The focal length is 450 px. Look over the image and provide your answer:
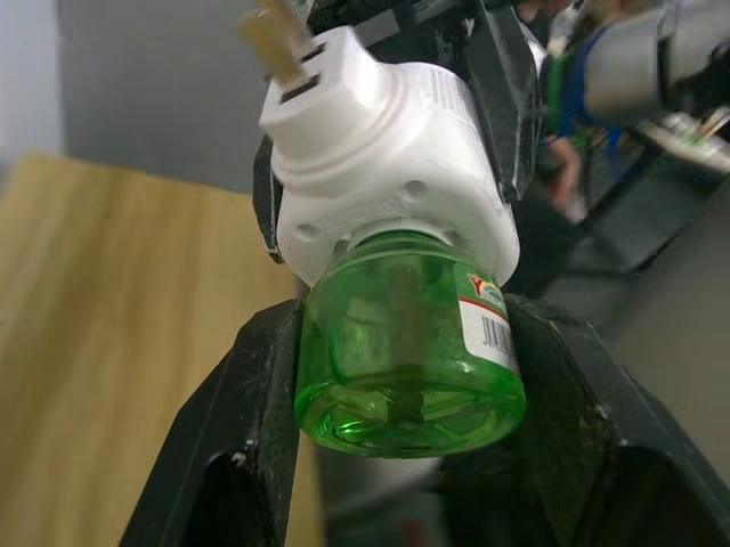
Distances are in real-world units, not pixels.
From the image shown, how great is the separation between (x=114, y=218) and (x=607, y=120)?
1.558ft

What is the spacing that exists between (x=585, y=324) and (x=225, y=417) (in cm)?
5.8

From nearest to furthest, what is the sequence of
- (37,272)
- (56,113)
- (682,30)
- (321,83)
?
(321,83) < (682,30) < (37,272) < (56,113)

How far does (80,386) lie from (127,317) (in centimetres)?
7.4

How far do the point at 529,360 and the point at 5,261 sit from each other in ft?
1.58

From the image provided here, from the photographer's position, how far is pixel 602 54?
284 mm

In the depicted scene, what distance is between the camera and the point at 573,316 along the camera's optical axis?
7.5 cm

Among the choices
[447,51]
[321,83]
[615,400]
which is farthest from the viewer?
[447,51]

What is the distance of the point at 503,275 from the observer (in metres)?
0.11

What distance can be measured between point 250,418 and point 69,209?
514 millimetres

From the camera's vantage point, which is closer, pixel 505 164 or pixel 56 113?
pixel 505 164

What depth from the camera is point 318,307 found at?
0.268 feet

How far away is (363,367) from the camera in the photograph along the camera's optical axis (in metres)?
0.07

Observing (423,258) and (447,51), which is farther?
(447,51)

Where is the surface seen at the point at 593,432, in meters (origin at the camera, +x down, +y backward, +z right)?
(0.022, -0.061, 0.031)

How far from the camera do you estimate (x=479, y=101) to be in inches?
4.20

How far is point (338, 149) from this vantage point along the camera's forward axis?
0.287ft

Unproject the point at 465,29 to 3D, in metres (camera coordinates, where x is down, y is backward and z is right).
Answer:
(-0.067, -0.124, 0.028)

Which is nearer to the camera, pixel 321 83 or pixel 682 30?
pixel 321 83

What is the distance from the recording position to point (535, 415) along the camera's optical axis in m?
0.07

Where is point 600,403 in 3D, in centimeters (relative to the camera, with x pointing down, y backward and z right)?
(1.8, -6.1, 3.2)

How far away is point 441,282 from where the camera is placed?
3.17 inches

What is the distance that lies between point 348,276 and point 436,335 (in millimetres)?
20
